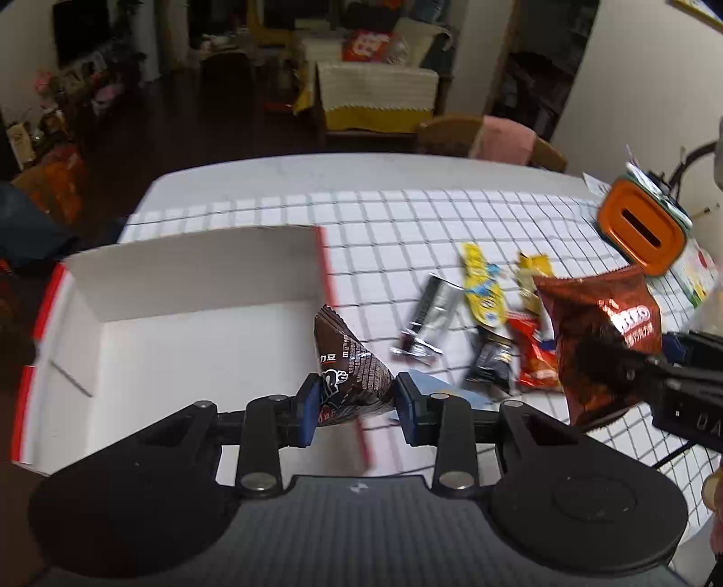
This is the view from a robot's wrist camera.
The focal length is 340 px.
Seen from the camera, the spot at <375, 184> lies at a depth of 52.9 centimetres.
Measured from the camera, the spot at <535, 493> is 5.1 centimetres away.
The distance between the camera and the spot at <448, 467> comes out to 6.5 centimetres.
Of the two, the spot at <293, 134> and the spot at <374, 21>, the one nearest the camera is the spot at <293, 134>.
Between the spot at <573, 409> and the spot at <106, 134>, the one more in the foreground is the spot at <573, 409>.
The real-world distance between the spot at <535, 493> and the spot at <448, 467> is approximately 2.0 centimetres.
